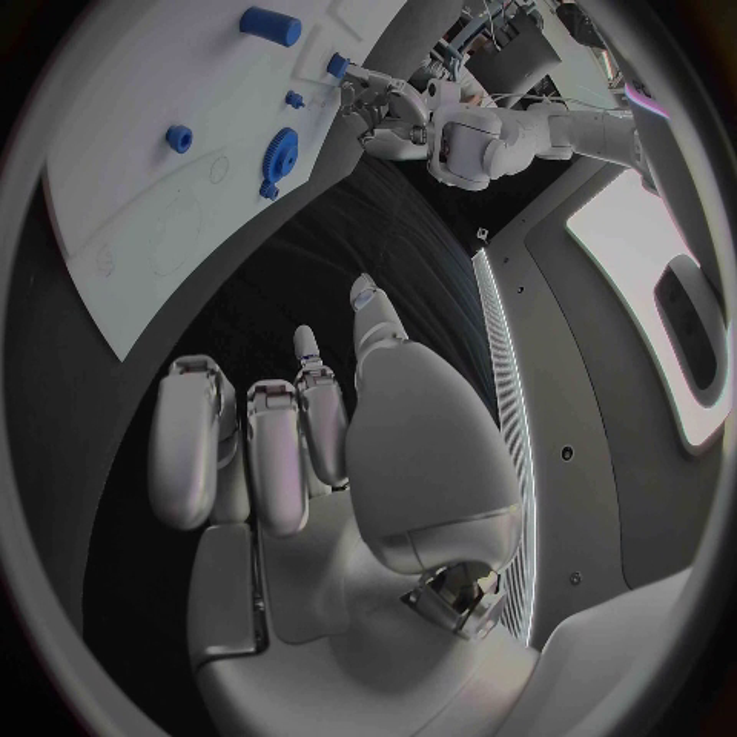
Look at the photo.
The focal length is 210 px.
Input: What is the range offset of the point at 346,137 behind the point at 192,313?
Output: 15.9 cm
Input: the point at 223,221 vs the point at 298,198, which is further away
Output: the point at 298,198
Input: Quick sanity check: the point at 246,186 more than 30 cm out from the camera?
Output: no
Input: Give me the depth of the point at 197,208.
Output: 13.5 cm
Input: camera to the point at 332,169 distance pls
Output: 49.0 cm
Input: Give an estimate of the distance between the point at 346,137 and the point at 298,198.
Output: 18.4 cm
